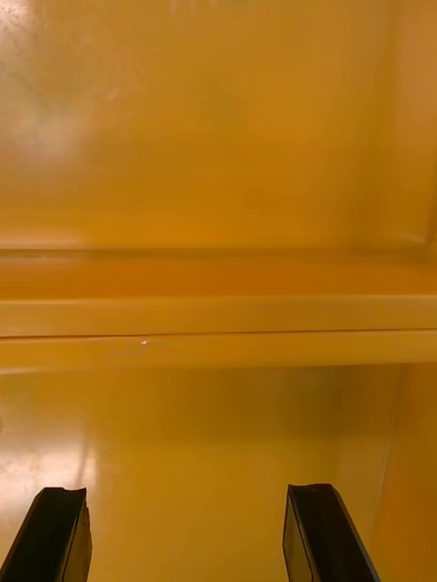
Q: Please tell me the depth of the surface at (24, 329) as seen from the camera. I need it in millimetres.
A: Roughly 162mm
Q: For this image, is the surface at (62, 285) less than 80mm away from the camera? (yes/no)
A: No
Q: What is the true 3D distance from the surface at (108, 6) to the surface at (302, 43), in millimetres?
A: Roughly 90mm
Q: How much distance separates the camera from the surface at (215, 108), in millimetres?
A: Roughly 210mm
Q: Now find how far the surface at (24, 329) is from the surface at (215, 108). I need it in millimetres.
A: Roughly 133mm
Q: what is distance of the surface at (67, 188) to the camera
I need it in millimetres.
A: Roughly 210mm
Q: Which of the surface at (108, 6) and the surface at (428, 76) is at the greater distance from the camera?
A: The surface at (428, 76)
